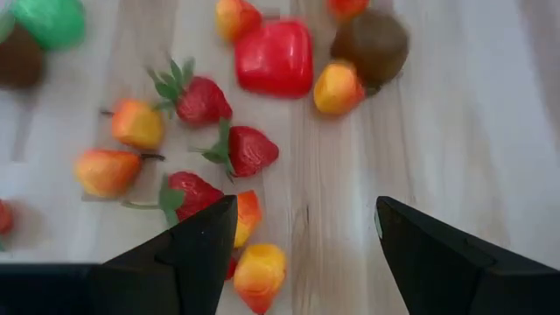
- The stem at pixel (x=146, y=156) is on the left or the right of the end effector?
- Left.
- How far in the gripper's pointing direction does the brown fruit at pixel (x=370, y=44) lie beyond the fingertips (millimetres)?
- 97 millimetres.
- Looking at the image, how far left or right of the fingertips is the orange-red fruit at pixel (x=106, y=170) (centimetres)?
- 11.0 centimetres to the left.
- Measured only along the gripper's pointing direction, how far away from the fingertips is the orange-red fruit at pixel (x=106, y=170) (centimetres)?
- 5.2 centimetres.
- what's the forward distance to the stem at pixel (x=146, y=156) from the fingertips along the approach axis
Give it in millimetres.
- 77 millimetres.
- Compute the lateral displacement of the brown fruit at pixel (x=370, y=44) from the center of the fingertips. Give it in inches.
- 1.8 inches to the right.
